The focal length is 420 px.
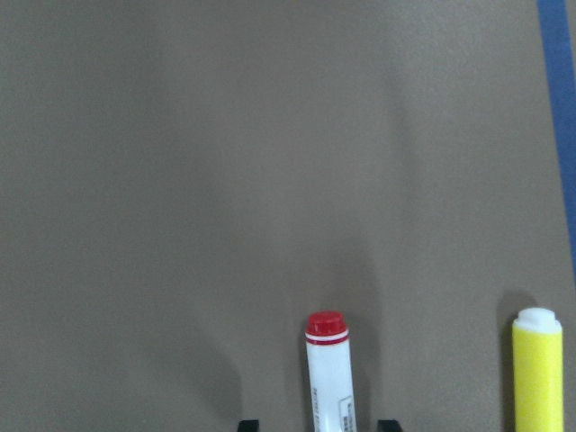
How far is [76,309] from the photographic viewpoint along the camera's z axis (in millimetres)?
163

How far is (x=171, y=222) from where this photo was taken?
0.158m

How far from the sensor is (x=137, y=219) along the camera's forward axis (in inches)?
6.25

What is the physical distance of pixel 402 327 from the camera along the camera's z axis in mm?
154

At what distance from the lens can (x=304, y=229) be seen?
6.09 inches

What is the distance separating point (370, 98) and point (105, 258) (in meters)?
0.116

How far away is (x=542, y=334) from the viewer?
14.0 centimetres

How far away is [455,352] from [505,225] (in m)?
0.050

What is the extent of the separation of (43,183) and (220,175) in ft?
0.227

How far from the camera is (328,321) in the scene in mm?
146

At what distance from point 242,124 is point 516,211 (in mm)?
103

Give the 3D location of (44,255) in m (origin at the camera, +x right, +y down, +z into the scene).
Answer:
(-0.095, 0.015, 0.162)

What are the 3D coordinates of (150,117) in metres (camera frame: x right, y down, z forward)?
(-0.051, -0.037, 0.155)

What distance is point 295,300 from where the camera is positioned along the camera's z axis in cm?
15.7

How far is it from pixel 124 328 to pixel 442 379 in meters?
0.122

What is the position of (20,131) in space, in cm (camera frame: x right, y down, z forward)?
(-10.3, -3.3, 15.9)

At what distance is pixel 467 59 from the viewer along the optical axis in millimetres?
146

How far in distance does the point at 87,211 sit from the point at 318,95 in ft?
0.320
